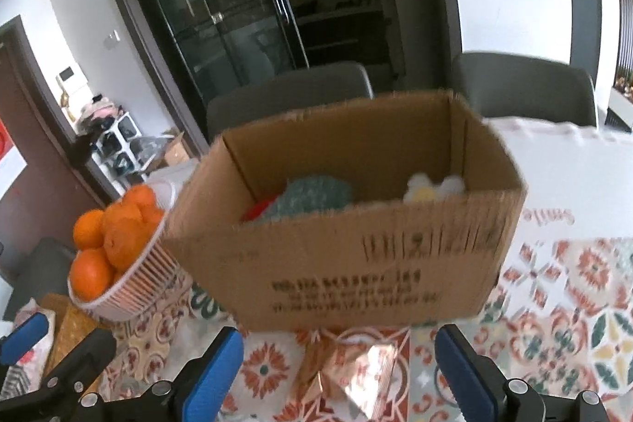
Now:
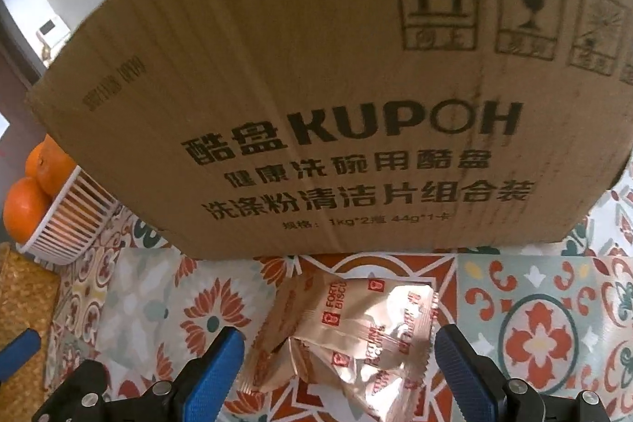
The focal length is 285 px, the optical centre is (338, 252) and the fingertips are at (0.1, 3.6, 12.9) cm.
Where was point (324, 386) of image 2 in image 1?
[336, 400]
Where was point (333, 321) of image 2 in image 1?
[340, 365]
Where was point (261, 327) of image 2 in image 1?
[299, 369]
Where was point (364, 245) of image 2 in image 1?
[356, 323]
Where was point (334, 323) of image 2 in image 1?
[341, 365]
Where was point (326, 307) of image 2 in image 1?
[336, 357]
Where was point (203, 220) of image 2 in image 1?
[267, 311]
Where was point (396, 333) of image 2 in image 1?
[373, 371]
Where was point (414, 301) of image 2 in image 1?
[382, 354]
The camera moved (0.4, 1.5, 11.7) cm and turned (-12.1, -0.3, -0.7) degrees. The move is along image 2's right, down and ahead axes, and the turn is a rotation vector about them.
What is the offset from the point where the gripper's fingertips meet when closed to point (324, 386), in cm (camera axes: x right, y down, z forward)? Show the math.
Match in image 1: (336, 400)
Lens distortion: too large to triangulate
Estimated depth ≈ 13.1 cm
Right of the camera ≈ -0.7 cm
Down from the camera ≈ 6.7 cm
From the fingertips = (right, down, depth) - fingertips = (-0.7, 6.7, 13.1) - (0.1, 3.6, 12.9) = (-0.8, 3.1, 0.2) cm
Between the fingers? no
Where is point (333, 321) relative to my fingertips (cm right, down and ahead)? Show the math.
Match in image 1: (340, 365)
Lens distortion: too large to triangulate
Estimated depth ≈ 11.1 cm
Right of the camera = (x - centre x) * depth / focal length = (333 - 338) * 11.1 / 285 = -0.2 cm
Down from the camera = (y - centre y) * depth / focal length = (321 - 252) * 11.1 / 285 = 2.7 cm
From the fingertips = (right, down, depth) - fingertips = (-0.2, 2.7, 11.1) - (0.1, 3.6, 12.9) = (-0.3, -0.9, -1.8) cm
Between the fingers? maybe
